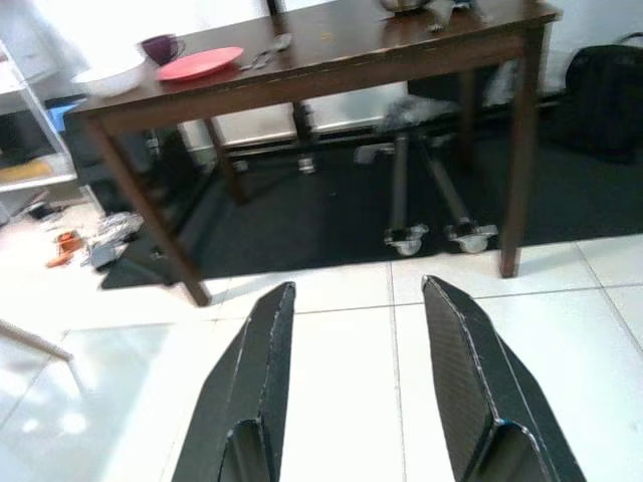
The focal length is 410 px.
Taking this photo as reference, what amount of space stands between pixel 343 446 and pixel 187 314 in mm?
634

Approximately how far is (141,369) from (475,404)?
1.192 m

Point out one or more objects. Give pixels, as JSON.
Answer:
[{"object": "black bag", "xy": [609, 90]}]

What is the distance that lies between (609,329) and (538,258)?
0.848 ft

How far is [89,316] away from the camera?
1323 mm

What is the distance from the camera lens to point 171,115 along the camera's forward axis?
0.868 meters

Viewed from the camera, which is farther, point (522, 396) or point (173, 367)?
point (173, 367)

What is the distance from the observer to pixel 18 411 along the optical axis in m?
1.092

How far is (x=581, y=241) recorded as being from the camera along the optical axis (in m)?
1.137

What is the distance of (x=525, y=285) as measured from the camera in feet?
3.475

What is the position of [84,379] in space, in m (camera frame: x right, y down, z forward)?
(-0.662, 0.384, 1.122)

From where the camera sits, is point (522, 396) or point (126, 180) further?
point (126, 180)

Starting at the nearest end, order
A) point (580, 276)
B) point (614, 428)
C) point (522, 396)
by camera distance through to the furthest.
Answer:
point (522, 396) < point (614, 428) < point (580, 276)

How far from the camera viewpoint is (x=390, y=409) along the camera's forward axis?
860 millimetres

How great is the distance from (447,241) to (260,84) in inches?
28.71

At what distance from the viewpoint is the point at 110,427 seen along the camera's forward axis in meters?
0.979

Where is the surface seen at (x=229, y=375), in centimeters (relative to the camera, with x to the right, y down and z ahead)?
(-1.8, 2.5, 7.6)

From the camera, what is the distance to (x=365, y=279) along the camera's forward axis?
118.3 cm
